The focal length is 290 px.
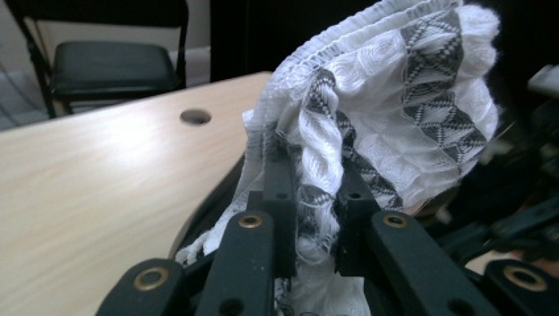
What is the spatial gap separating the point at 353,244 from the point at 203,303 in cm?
4.7

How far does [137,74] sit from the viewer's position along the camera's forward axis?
1007 millimetres

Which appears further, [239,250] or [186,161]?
[186,161]

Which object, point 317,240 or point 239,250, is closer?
point 239,250

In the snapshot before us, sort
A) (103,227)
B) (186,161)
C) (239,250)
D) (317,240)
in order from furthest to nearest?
1. (186,161)
2. (103,227)
3. (317,240)
4. (239,250)

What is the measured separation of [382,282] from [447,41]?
0.069m

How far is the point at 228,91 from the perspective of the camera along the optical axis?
1.825 ft

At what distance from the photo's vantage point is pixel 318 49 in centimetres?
9.3

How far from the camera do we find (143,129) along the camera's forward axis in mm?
417

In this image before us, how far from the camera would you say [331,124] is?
0.088 meters

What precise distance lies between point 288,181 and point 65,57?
1239mm

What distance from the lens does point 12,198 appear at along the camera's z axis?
29.3cm

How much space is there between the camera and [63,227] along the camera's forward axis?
0.918ft

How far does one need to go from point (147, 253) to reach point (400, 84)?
0.275m

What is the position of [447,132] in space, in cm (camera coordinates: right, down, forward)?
(5.8, -0.9, 9.8)

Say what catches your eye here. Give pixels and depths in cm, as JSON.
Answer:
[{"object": "cloth", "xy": [396, 112], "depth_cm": 9.9}]

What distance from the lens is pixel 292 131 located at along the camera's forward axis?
0.309 feet

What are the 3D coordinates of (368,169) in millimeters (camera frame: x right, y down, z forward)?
(32, 4, 102)
